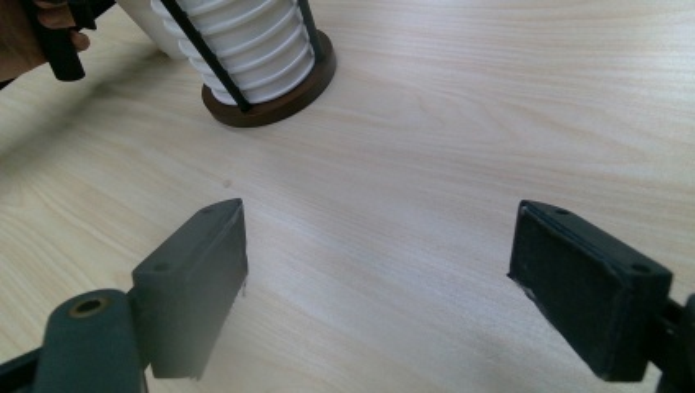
Query: What's the depth of the surface at column 430, row 95 in this frame?
A) 11.8 cm
B) 41.9 cm
C) 22.3 cm
Result: C) 22.3 cm
Query: Distance of the surface at column 90, row 267 from the lens?
A) 21.6 cm
B) 13.5 cm
Result: A) 21.6 cm
Query: Can you tell me whether the surface at column 377, row 362 or the surface at column 523, row 159 is closer to the camera?
A) the surface at column 523, row 159
B) the surface at column 377, row 362
Result: B) the surface at column 377, row 362
Query: What's the range from the camera to the surface at column 567, row 164?
A) 17.1 cm
B) 12.0 cm
C) 8.5 cm
D) 6.0 cm
Result: A) 17.1 cm
Query: The surface at column 304, row 230 is how far from the camera?
A) 19.1 cm
B) 9.6 cm
Result: A) 19.1 cm
Query: What's the depth of the surface at column 63, row 154 in this frame?
A) 30.0 cm
B) 288.6 cm
C) 135.7 cm
D) 63.8 cm
Result: A) 30.0 cm
